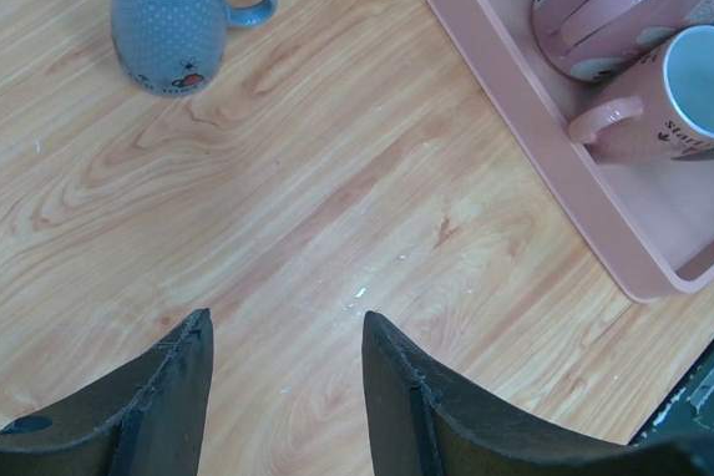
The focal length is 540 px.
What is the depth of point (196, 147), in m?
0.343
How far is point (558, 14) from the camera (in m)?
0.348
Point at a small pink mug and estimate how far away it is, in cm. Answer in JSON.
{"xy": [702, 80], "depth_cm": 33.1}
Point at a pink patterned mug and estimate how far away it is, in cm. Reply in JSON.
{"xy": [617, 1], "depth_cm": 28.2}
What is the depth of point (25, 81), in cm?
32.5
